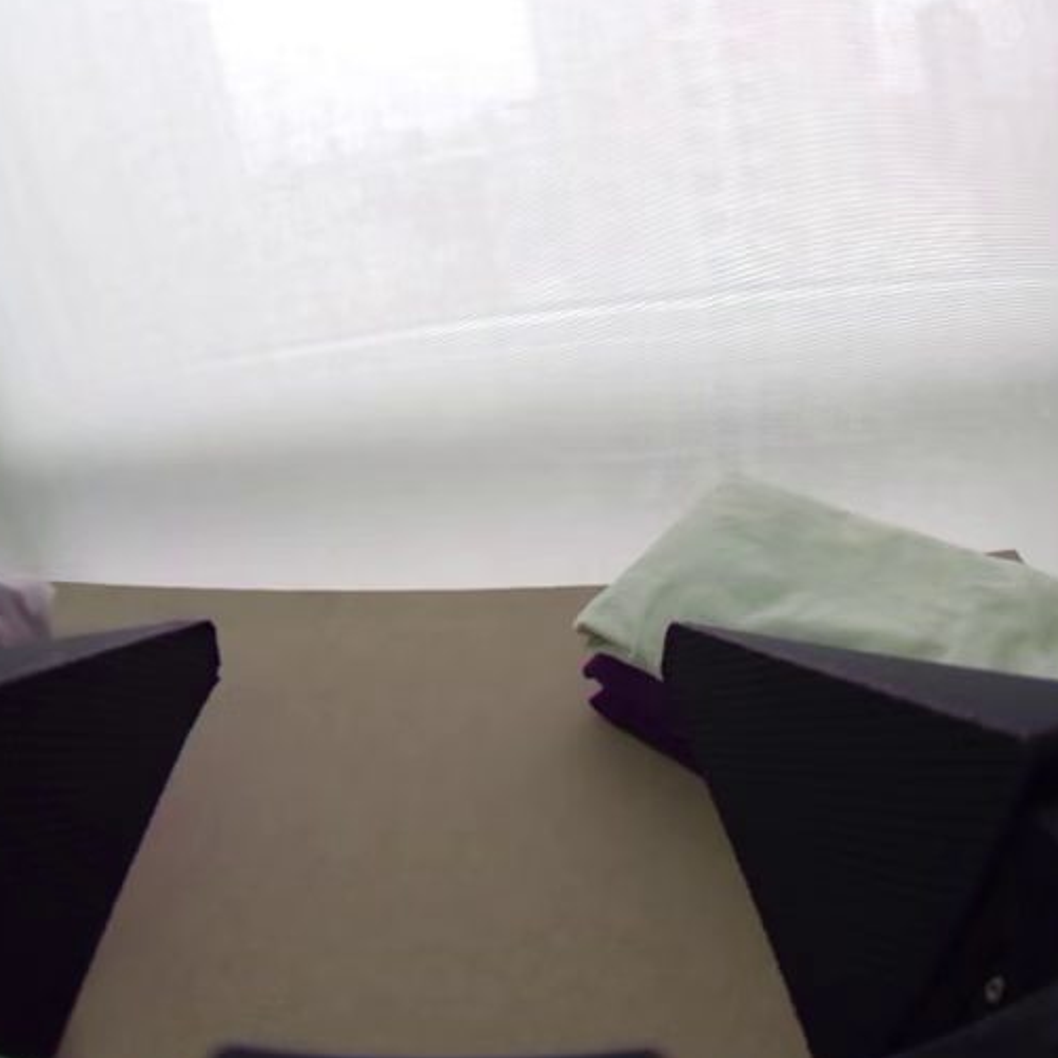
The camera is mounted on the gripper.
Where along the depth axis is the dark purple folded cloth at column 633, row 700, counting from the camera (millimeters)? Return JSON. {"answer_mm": 417}
